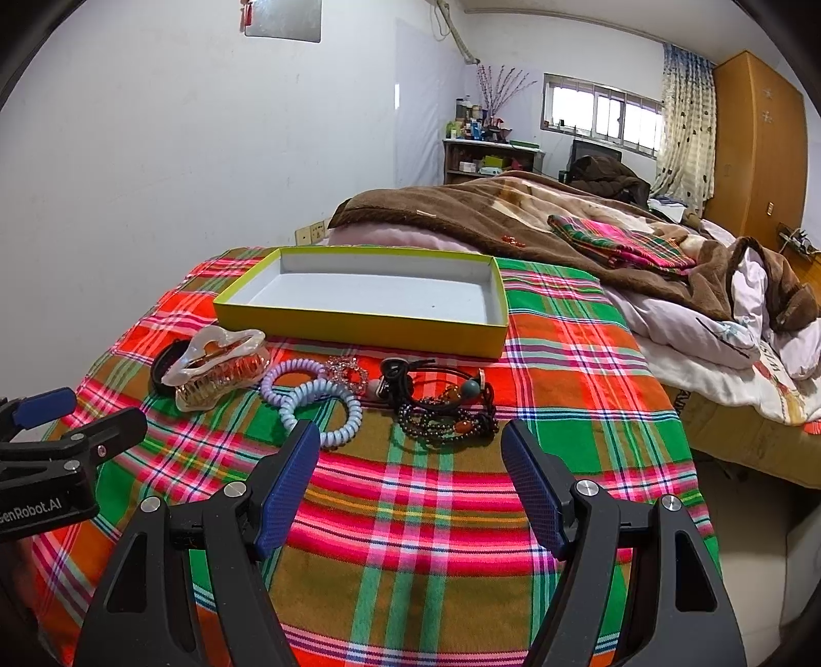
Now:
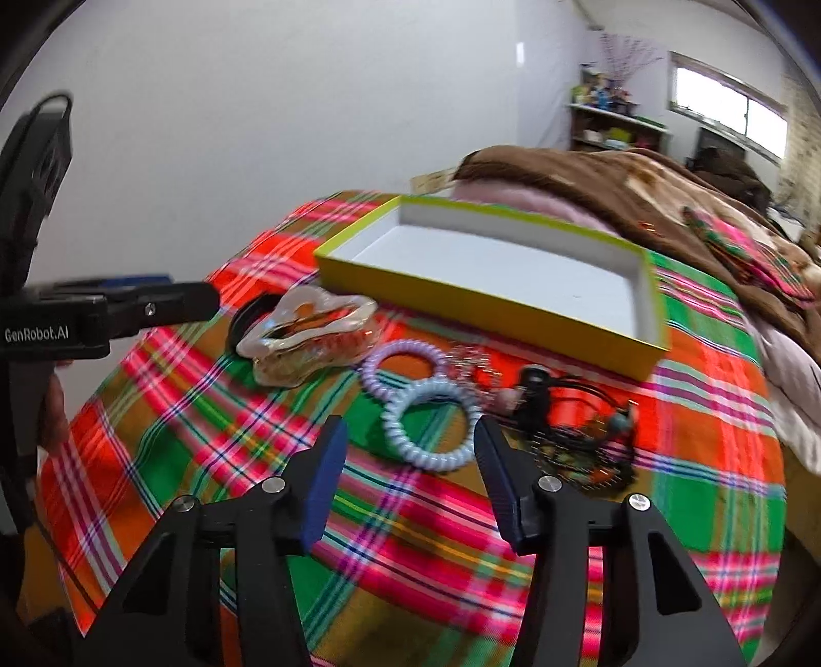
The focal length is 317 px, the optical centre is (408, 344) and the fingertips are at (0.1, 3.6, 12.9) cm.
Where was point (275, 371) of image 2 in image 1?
[193, 397]
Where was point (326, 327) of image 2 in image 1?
[228, 354]
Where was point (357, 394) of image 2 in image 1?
[259, 405]
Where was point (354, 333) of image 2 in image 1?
[250, 357]
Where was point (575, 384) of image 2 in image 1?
[432, 368]
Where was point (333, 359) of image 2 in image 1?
[237, 383]
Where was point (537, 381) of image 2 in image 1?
[395, 368]
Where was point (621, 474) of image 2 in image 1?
[481, 424]
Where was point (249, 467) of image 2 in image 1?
[184, 476]
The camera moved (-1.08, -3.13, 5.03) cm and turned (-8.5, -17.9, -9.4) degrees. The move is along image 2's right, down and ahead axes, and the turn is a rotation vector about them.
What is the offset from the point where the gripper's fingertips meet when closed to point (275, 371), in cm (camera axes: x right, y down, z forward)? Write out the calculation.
Same point in image 1: (193, 397)
Lens distortion: noticeable, but triangulation still works here
Without the rotation = (193, 397) rotated by (8.5, 17.9, 9.4) degrees = (315, 322)
Disparity in y = 322 - 371 = -49 px
Pixels from centre = 322 - 344 = -22 px
Depth = (focal length · move down - pixels from centre · move ahead) / disparity = (317 · (-3.13) - (-22) · 5.03) / (-49) = (-992.21 - (-110.66)) / (-49) = -881.55 / (-49) = 18.0 cm
Right of the camera ≈ -8.1 cm
Down from the camera ≈ 1.6 cm
Offset = (right, down, depth) - fingertips = (-8.1, 1.6, 18.0) - (0.1, 3.6, 12.9) = (-8.2, -2.0, 5.1) cm
If I closed now, would that point be between the fingertips? no
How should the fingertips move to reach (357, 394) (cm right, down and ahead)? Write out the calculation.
Same point in image 1: (259, 405)
Lens distortion: small
Without the rotation = (259, 405) rotated by (8.5, 17.9, 9.4) degrees = (365, 339)
Disparity in y = 339 - 394 = -55 px
Pixels from centre = 339 - 344 = -5 px
Depth = (focal length · move down - pixels from centre · move ahead) / disparity = (317 · (-3.13) - (-5) · 5.03) / (-55) = (-992.21 - (-25.15)) / (-55) = -967.06 / (-55) = 17.6 cm
Right of the camera = (x - centre x) · depth / focal length = (357 - 408) · 17.6 / 317 = -2.8 cm
Down from the camera = (y - centre y) · depth / focal length = (394 - 344) · 17.6 / 317 = 2.8 cm
Offset = (right, down, depth) - fingertips = (-2.8, 2.8, 17.6) - (0.1, 3.6, 12.9) = (-2.9, -0.8, 4.7) cm
If I closed now, would that point be between the fingertips? no
